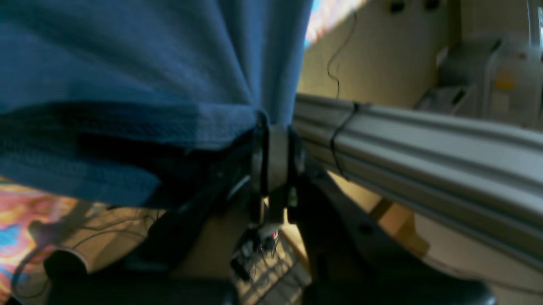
Q: What is the depth value of the spot at (290, 200)? Reply in plain English.
A: Seen from the camera, the spot at (290, 200) lies at a depth of 10.0cm.
Q: From where this photo was taken, how far away is the spot at (11, 220)? Reply in plain English.
A: In this image, the depth of the spot at (11, 220) is roughly 11.7cm.
Q: What's the camera depth reading for the spot at (275, 176)? Reply in plain English.
A: The camera sees the spot at (275, 176) at a depth of 9.9cm.
Q: Say how far the spot at (11, 220) is from the spot at (329, 191). Reply in plain English.
A: A string stretched from the spot at (11, 220) to the spot at (329, 191) would measure 16.2cm.
Q: What's the straight distance from the spot at (21, 266) over to the spot at (290, 200)? Reply in plain English.
A: The real-world distance between the spot at (21, 266) and the spot at (290, 200) is approximately 15.6cm.
Q: What's the distance from my viewpoint to the spot at (329, 191)? Reply in plain English.
A: Relative to the camera, the spot at (329, 191) sits at a depth of 7.8cm.
Q: I need to know: is the spot at (255, 177) over 20cm from the camera?
A: No
